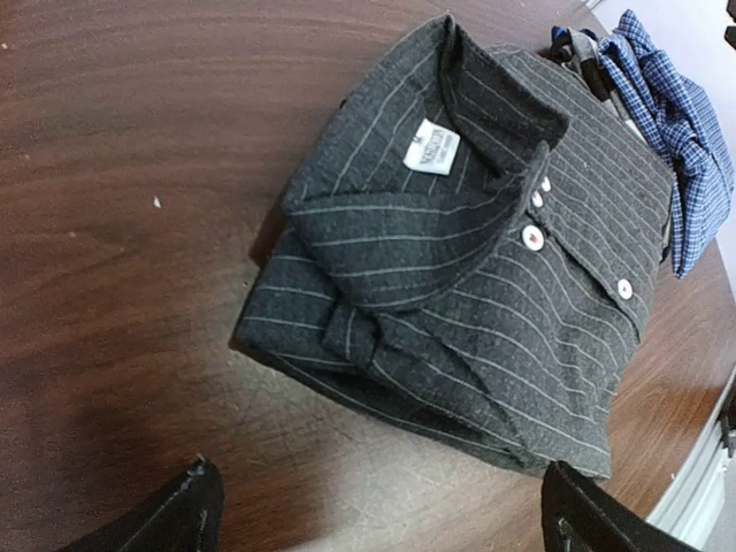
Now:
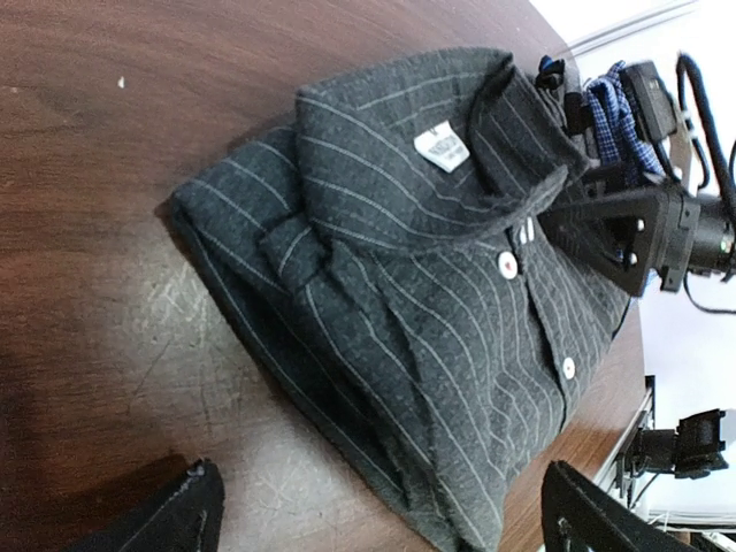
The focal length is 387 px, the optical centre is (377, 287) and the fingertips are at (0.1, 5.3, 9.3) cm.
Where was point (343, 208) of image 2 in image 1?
[371, 288]
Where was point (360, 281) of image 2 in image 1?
[412, 335]
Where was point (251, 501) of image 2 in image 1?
[339, 523]
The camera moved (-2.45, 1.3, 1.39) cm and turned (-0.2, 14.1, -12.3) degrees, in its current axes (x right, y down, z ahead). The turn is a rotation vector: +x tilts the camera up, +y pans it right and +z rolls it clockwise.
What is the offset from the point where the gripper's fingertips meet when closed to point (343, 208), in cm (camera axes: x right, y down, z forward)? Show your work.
Same point in image 1: (371, 288)
Lens distortion: small
Without the rotation = (371, 288) rotated by (0.2, -14.1, 12.3) degrees = (274, 275)
Parallax in x = 274 - 343 = -69 px
Pixels from centre = 274 - 377 = -103 px
Depth = (focal length · move right - pixels from centre · move ahead) / parallax = (387 · (-2.45) - (-103) · 1.39) / (-69) = (-948.15 - (-143.17)) / (-69) = -804.98 / (-69) = 11.7 cm
Right of the camera = (x - centre x) · depth / focal length = (343 - 377) · 11.7 / 387 = -1.0 cm
Down from the camera = (y - centre y) · depth / focal length = (208 - 287) · 11.7 / 387 = -2.4 cm
From the fingertips = (right, down, depth) - fingertips = (-1.0, -2.4, 11.7) - (0.1, 5.3, 9.3) = (-1.1, -7.7, 2.4) cm
Is that point where the fingertips would close? no
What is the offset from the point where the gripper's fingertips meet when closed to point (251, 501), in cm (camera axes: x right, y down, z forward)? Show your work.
Same point in image 1: (339, 523)
Lens distortion: large, but it mostly cancels out here
Without the rotation = (339, 523) rotated by (0.2, -14.1, 12.3) degrees = (185, 513)
Parallax in x = 185 - 251 = -66 px
Pixels from centre = 185 - 377 = -192 px
Depth = (focal length · move right - pixels from centre · move ahead) / parallax = (387 · (-2.45) - (-192) · 1.39) / (-66) = (-948.15 - (-266.88)) / (-66) = -681.27 / (-66) = 10.3 cm
Right of the camera ≈ -3.9 cm
Down from the camera ≈ 6.6 cm
From the fingertips = (right, down, depth) - fingertips = (-3.9, 6.6, 10.3) - (0.1, 5.3, 9.3) = (-4.0, 1.3, 1.0) cm
Is that point where the fingertips would close? maybe
